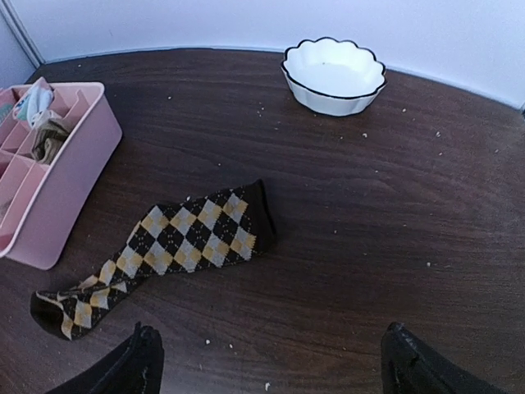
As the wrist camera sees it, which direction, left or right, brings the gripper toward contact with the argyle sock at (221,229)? left
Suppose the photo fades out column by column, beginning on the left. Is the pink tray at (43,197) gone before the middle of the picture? yes
